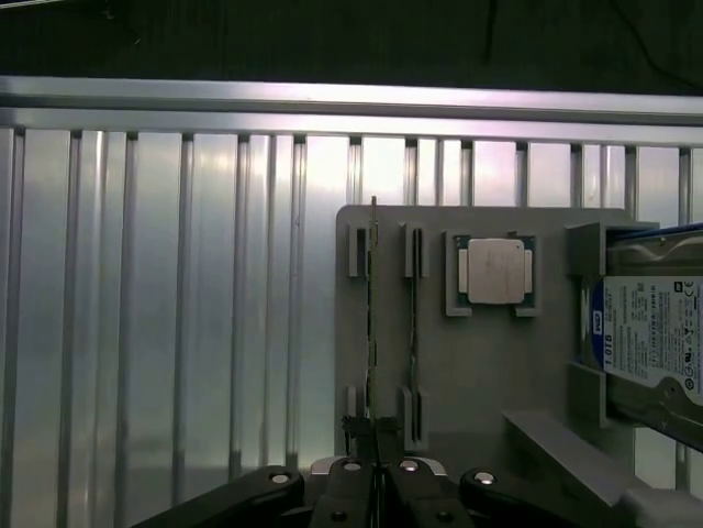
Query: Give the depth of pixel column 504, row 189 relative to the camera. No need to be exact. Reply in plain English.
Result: Close to 31 centimeters.
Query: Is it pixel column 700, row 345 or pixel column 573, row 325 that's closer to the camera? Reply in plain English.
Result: Pixel column 700, row 345.
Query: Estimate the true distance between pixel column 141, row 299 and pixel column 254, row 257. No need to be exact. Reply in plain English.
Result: Approximately 8 centimeters.
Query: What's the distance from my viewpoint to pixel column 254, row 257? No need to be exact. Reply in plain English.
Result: Pixel column 254, row 257 sits about 31 centimeters away.
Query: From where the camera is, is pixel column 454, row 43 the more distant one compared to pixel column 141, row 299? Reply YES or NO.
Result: YES
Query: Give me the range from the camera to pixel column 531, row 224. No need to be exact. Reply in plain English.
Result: Roughly 30 centimeters.
